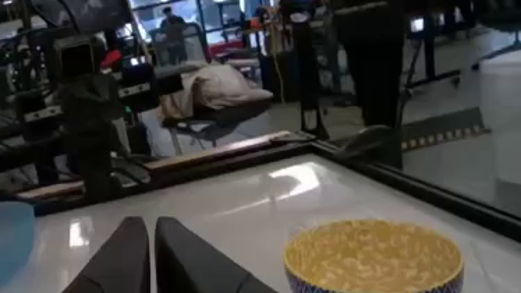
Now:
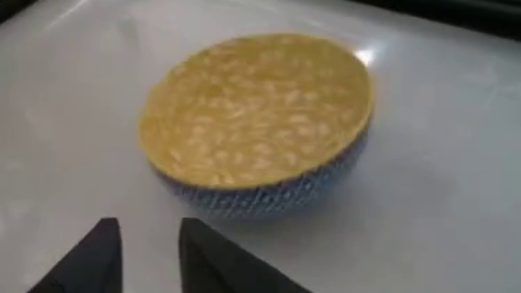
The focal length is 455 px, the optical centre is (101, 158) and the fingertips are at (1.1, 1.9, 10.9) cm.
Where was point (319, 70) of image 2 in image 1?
[433, 255]
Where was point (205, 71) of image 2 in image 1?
[345, 235]
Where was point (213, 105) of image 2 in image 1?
[347, 262]
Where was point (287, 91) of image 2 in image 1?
[408, 268]
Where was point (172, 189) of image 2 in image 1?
[295, 288]
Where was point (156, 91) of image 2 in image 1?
[305, 234]
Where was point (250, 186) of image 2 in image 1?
out of view
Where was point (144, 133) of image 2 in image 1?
[288, 255]
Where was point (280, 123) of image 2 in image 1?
[398, 289]
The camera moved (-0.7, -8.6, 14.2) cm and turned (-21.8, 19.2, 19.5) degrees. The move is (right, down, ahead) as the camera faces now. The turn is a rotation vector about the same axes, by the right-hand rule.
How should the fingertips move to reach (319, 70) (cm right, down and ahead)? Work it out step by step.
Same point in image 1: (433, 255)
Lens distortion: small
Corrected for the turn = (433, 255) rotated by (21.8, -19.2, -19.5) degrees = (231, 2)
Disparity in x = 231 - 319 = -88 px
Pixels from centre = 231 - 101 = 130 px
Depth = (focal length × move right - pixels from centre × move ahead) / disparity = (455 × (-0.7) - 130 × 14.2) / (-88) = (-318.5 - 1846) / (-88) = -2164.5 / (-88) = 24.6 cm
Right of the camera = (x - centre x) × depth / focal length = (319 - 101) × 24.6 / 455 = 11.8 cm
Down from the camera = (y - centre y) × depth / focal length = (70 - 158) × 24.6 / 455 = -4.8 cm
From the fingertips = (right, down, depth) - fingertips = (11.8, -4.8, 24.6) - (1.1, 1.9, 10.9) = (10.7, -6.7, 13.7) cm
Between the fingers? no
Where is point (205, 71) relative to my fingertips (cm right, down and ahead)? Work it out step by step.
Same point in image 1: (345, 235)
Lens distortion: small
Corrected for the turn = (345, 235) rotated by (21.8, -19.2, -19.5) degrees = (161, 7)
Disparity in y = 7 - 71 = -64 px
Pixels from centre = 7 - 158 = -151 px
Depth = (focal length × move down - pixels from centre × move ahead) / disparity = (455 × (-8.6) - (-151) × 14.2) / (-64) = (-3913 - (-2144.2)) / (-64) = -1768.8 / (-64) = 27.6 cm
Right of the camera = (x - centre x) × depth / focal length = (205 - 101) × 27.6 / 455 = 6.3 cm
Down from the camera = (y - centre y) × depth / focal length = (71 - 158) × 27.6 / 455 = -5.3 cm
From the fingertips = (right, down, depth) - fingertips = (6.3, -5.3, 27.6) - (1.1, 1.9, 10.9) = (5.2, -7.2, 16.7) cm
Between the fingers? no
